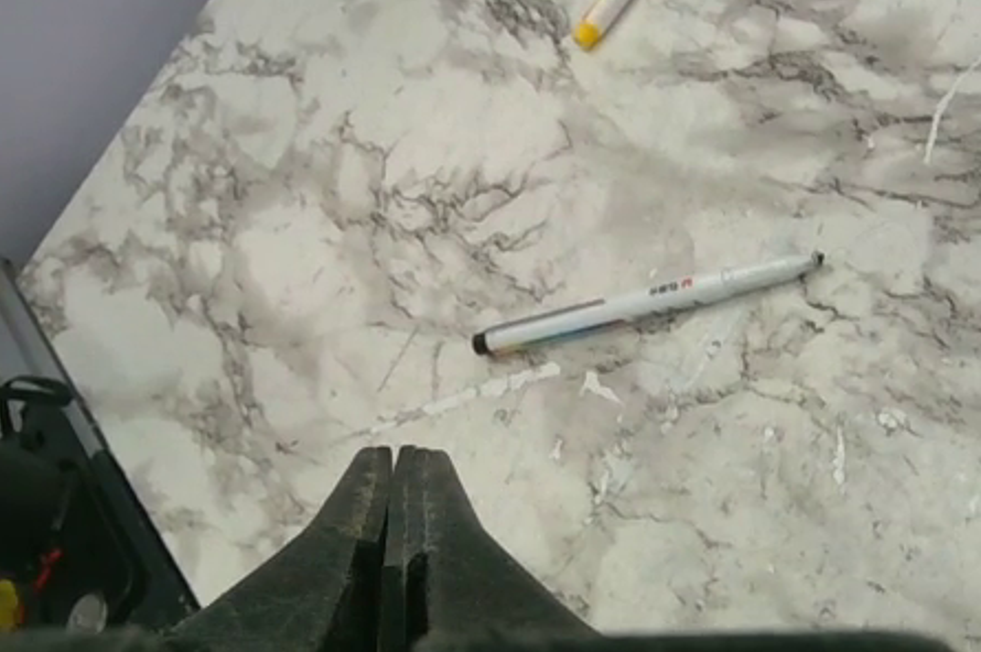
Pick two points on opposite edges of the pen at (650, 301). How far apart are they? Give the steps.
Real size: about 12.8 cm
Edges: (472, 345), (823, 260)
Size in the image = sqrt((823 - 472)^2 + (345 - 260)^2) = 361 px
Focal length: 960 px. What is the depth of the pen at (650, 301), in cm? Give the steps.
Distance from the camera = focal length * real size / size in the image = 960 * 12.8 / 361 = 34.0 cm
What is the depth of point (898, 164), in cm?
29.2
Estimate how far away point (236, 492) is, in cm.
42.9
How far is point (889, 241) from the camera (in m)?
0.283
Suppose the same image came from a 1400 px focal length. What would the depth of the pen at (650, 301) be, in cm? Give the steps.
Distance from the camera = focal length * real size / size in the image = 1400 * 12.8 / 361 = 49.6 cm
